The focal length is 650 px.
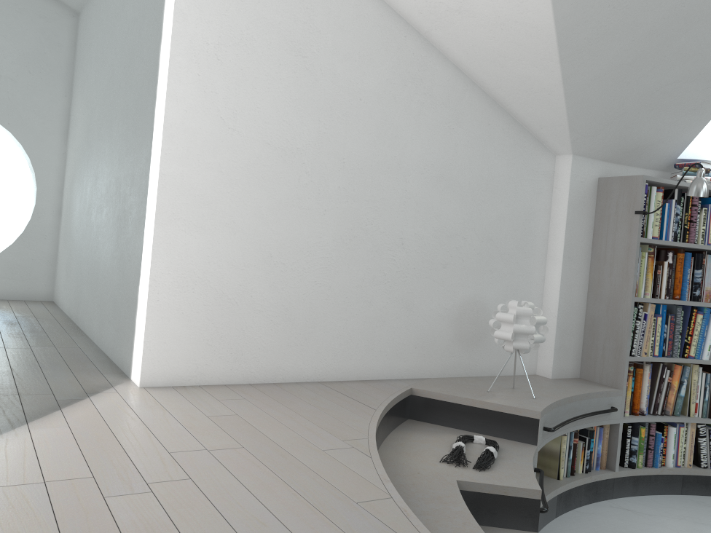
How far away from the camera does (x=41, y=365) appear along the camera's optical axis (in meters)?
3.25

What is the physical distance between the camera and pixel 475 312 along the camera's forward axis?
405cm

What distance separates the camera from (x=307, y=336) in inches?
136

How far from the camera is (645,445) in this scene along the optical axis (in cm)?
427

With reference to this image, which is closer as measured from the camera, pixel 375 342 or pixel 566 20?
pixel 566 20

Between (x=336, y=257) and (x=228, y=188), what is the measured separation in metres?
0.71

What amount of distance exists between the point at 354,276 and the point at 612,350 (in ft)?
6.03

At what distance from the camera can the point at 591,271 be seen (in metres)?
4.37

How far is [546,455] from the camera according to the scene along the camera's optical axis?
391 cm

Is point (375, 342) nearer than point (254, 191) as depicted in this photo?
No

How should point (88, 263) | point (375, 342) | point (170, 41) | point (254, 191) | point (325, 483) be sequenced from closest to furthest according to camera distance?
point (325, 483) < point (170, 41) < point (254, 191) < point (375, 342) < point (88, 263)

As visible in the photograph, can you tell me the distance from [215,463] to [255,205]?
147cm

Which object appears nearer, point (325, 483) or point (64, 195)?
point (325, 483)

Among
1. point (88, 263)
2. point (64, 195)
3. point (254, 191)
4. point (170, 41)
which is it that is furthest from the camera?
point (64, 195)

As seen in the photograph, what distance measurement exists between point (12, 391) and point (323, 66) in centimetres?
214

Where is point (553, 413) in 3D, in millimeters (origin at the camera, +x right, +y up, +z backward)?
(1076, -802, -3545)

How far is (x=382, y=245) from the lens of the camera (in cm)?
365

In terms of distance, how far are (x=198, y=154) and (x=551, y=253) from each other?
2.45 m

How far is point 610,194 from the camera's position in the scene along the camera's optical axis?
4.27 meters

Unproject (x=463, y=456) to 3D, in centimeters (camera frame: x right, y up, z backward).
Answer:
(48, -85, -291)

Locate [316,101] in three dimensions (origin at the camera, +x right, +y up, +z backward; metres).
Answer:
(-0.20, 0.87, -3.37)

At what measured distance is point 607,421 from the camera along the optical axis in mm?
4042

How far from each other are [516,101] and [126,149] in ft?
7.59
